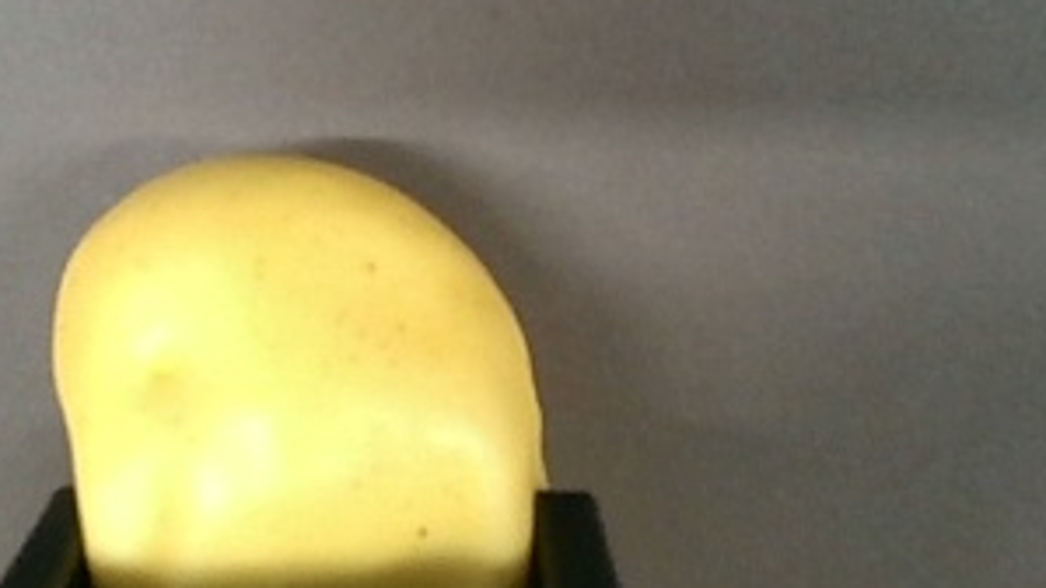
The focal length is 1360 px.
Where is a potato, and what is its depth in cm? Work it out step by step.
Position in the image: (292, 481)
Edges: (93, 571), (534, 522)
Apparent size = sqrt((534 - 93)**2 + (571 - 522)**2) = 444 px
Real size ~ 4.6 cm
Distance from the camera = focal length * real size / apparent size = 1360 * 4.6 / 444 = 14.1 cm
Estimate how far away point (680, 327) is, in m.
0.17
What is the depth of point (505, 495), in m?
0.14
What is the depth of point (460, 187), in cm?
16.5
